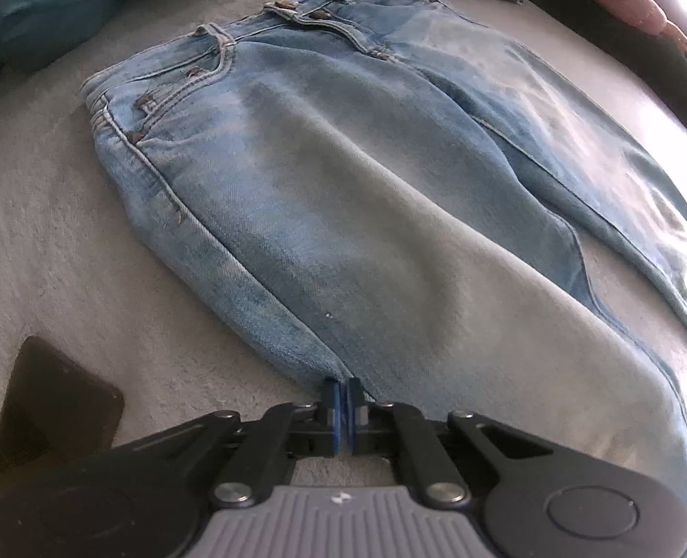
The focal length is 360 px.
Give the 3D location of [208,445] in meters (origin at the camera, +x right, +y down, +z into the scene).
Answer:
(-0.032, 0.038, 0.074)

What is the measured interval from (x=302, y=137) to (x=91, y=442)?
20.6cm

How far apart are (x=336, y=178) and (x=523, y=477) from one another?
16.4cm

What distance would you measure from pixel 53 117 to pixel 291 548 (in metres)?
0.33

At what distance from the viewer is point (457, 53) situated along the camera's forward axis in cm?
27.3

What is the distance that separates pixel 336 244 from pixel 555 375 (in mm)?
131

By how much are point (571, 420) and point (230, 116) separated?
0.26m

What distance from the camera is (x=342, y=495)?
59 mm

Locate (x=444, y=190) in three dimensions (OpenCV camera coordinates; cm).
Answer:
(6.1, -5.4, 21.2)

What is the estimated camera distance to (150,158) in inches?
7.32

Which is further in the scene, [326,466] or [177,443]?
[326,466]

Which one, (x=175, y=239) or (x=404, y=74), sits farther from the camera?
(x=404, y=74)

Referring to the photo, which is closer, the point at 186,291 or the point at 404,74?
the point at 186,291

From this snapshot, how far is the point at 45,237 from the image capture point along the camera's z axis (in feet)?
0.57

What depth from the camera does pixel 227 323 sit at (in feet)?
0.55

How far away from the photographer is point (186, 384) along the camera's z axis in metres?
0.16

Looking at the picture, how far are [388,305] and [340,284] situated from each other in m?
0.02

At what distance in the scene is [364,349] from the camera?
162 millimetres

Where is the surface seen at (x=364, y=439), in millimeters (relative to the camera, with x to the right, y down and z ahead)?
(6, 44, 94)

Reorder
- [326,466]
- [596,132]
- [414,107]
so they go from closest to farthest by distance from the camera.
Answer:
1. [326,466]
2. [414,107]
3. [596,132]

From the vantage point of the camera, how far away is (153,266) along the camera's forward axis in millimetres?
179

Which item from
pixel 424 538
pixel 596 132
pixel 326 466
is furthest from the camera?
pixel 596 132

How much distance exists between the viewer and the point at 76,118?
20.6 cm
